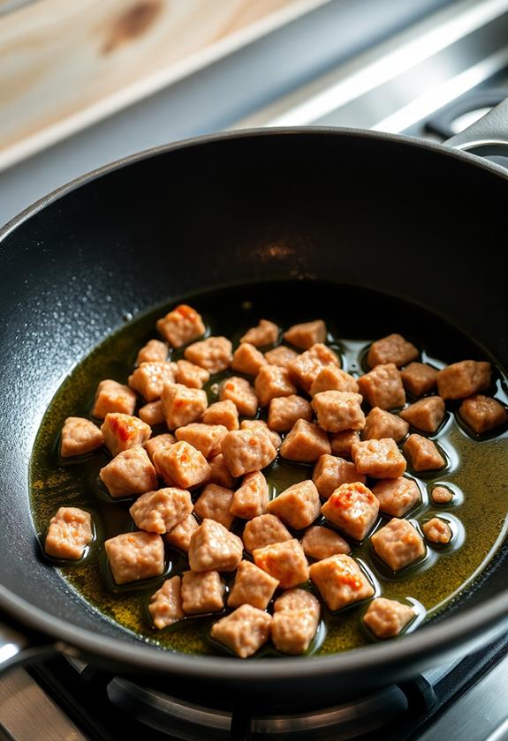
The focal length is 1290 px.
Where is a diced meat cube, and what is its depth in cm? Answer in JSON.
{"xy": [340, 581], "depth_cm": 52.0}
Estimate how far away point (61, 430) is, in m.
0.608
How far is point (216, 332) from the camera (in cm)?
65.3
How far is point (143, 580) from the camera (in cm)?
54.3
